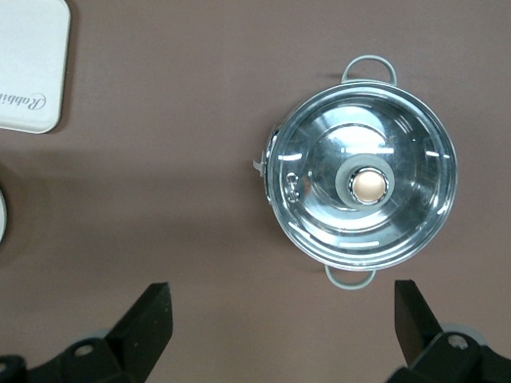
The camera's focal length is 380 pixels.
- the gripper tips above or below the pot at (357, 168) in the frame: below
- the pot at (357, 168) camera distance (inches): 18.5
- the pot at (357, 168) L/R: right
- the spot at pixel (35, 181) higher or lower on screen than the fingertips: higher
